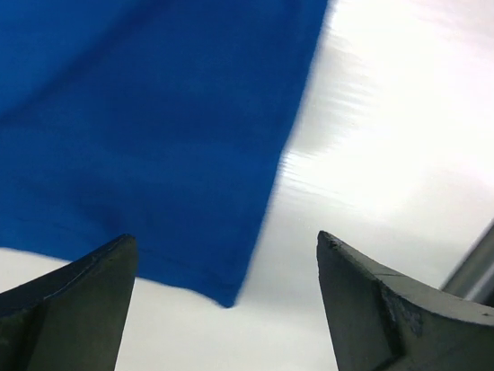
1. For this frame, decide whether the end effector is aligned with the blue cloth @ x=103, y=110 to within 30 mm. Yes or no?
no
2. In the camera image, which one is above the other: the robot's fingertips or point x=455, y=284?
the robot's fingertips
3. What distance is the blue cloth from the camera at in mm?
181
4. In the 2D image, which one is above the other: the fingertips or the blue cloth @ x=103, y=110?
the blue cloth @ x=103, y=110
